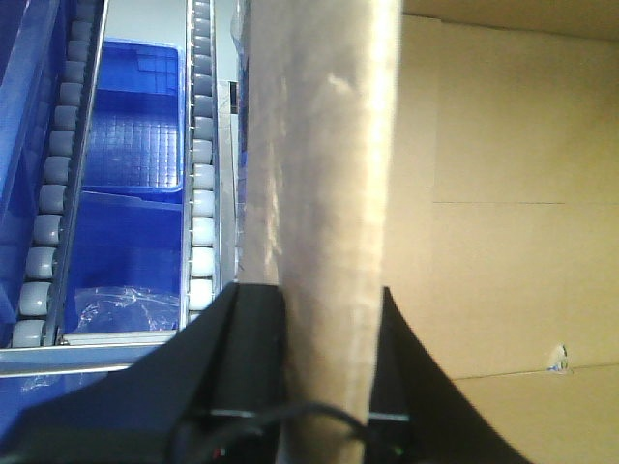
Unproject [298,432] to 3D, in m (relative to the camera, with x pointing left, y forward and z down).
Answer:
(0.000, 0.086, 0.040)

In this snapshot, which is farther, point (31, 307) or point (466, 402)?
point (31, 307)

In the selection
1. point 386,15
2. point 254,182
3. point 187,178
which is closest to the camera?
point 386,15

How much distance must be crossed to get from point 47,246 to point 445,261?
38.4 centimetres

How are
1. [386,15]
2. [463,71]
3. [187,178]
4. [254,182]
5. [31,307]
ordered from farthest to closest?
[187,178]
[31,307]
[463,71]
[254,182]
[386,15]

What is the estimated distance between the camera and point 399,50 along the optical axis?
1.103 feet

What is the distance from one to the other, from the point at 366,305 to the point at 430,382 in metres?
0.02

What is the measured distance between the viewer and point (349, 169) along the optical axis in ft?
0.24

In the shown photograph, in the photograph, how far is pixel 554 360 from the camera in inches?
14.37

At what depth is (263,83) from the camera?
15.6 centimetres

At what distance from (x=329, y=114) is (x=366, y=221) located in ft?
0.07

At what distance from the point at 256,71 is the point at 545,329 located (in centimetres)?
31.1

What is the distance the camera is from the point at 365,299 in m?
0.08

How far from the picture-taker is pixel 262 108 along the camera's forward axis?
0.16 m

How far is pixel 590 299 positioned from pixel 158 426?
40.0 cm

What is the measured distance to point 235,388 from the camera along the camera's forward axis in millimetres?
81

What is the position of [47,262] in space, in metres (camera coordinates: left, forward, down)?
(0.244, 0.469, 0.050)

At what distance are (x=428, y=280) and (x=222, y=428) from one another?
28.7 cm

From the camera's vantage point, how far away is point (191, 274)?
1.609 ft

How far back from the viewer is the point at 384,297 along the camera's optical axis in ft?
0.34

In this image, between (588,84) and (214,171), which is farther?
(214,171)

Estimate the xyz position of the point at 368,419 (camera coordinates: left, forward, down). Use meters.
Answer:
(-0.011, 0.075, 0.032)
